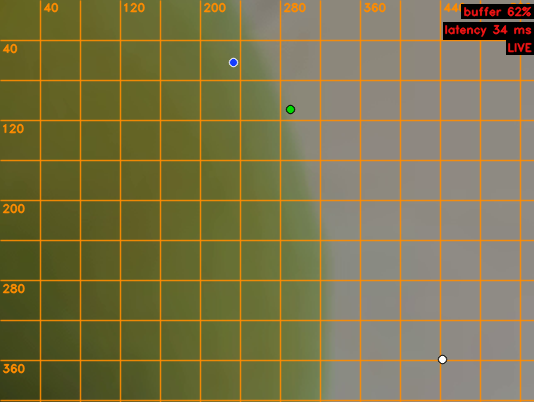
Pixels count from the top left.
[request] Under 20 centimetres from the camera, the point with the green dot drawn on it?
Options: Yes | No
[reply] No
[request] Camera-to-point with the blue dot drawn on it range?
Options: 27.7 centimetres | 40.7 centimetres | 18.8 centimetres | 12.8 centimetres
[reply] 27.7 centimetres
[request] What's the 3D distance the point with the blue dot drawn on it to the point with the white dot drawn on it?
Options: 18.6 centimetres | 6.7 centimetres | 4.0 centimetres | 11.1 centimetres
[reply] 11.1 centimetres
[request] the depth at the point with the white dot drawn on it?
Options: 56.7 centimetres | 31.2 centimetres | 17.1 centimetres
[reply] 31.2 centimetres
